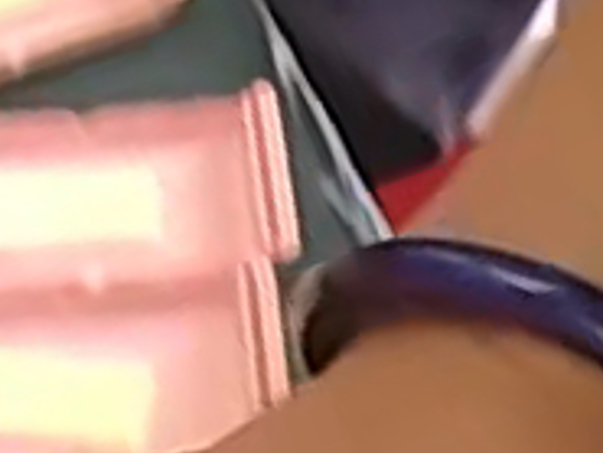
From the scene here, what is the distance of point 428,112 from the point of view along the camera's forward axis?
71.7 centimetres

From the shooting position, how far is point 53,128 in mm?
394

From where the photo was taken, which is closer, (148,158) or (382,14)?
(148,158)

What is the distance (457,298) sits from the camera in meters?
0.30

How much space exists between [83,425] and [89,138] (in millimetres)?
64

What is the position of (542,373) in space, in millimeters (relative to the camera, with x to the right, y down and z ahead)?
(35, 21, 292)

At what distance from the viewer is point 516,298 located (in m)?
0.30

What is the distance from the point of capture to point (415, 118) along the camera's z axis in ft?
2.35

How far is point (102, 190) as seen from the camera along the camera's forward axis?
38.9cm

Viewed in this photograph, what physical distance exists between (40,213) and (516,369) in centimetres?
12.6

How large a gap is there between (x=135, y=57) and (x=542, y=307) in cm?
13.5

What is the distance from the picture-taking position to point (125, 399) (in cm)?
36.2

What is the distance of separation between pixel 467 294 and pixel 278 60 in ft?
0.39

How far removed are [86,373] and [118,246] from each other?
2.8 cm

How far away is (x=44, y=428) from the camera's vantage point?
14.13 inches

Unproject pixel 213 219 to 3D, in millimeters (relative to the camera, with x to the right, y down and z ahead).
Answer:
(-17, -1, 383)

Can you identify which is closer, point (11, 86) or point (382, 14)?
point (11, 86)

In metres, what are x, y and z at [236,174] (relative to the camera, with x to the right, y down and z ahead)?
(-0.013, -0.010, 0.388)

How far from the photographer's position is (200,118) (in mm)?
395
